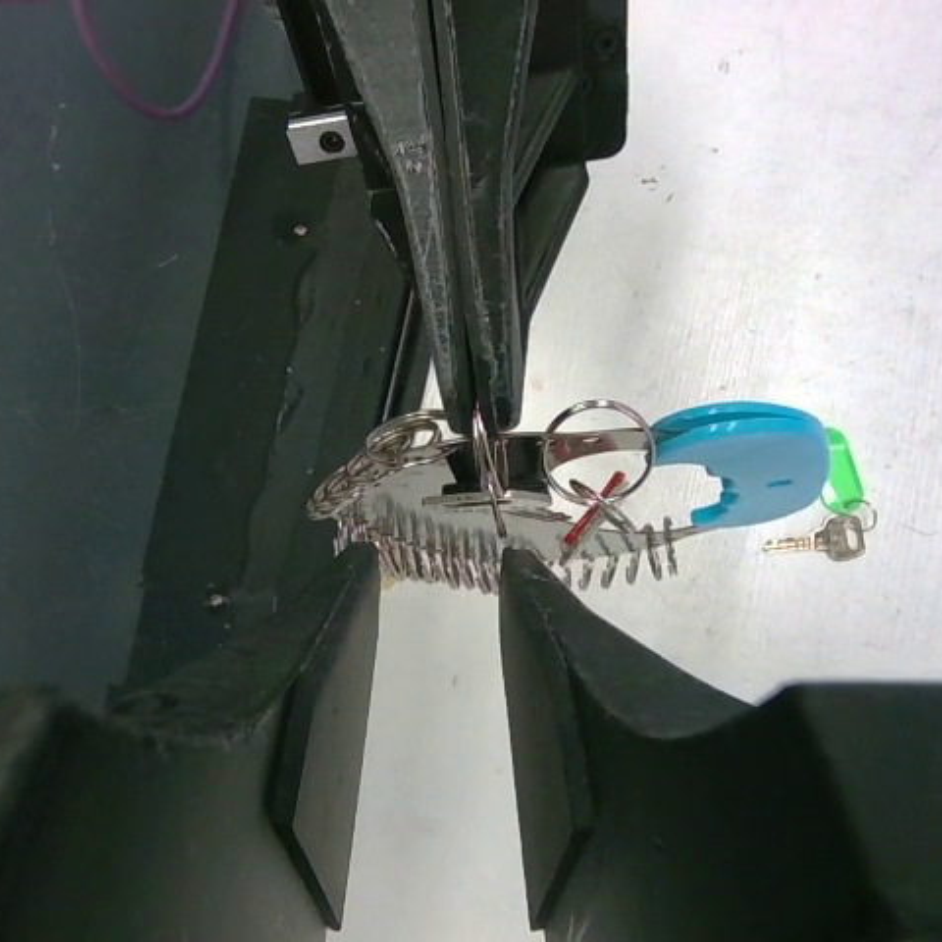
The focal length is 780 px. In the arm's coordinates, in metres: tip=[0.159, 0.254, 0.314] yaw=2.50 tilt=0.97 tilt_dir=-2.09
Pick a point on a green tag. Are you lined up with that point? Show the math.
Green tag: pixel (842, 491)
Where the gripper would land if lowered vertically: (455, 562)
Offset right in the picture ≈ 0.173 m
Offset up in the picture ≈ 0.033 m
Picture right, in the arm's axes = (cos(yaw), sin(yaw)) = (cos(2.50), sin(2.50)) = (-0.801, 0.598)
Picture up, in the arm's axes = (-sin(yaw), cos(yaw)) = (-0.598, -0.801)
Move = offset right * picture right + offset up * picture up = 0.173 * (-0.801, 0.598) + 0.033 * (-0.598, -0.801) = (-0.158, 0.077) m
New position = tip + move = (0.159, 0.254) + (-0.158, 0.077) = (0.001, 0.331) m
Length of the move = sqrt((-0.158)^2 + 0.077^2) = 0.176 m
Lined up (within 0.02 m)? 0.176 >= 0.02, so no
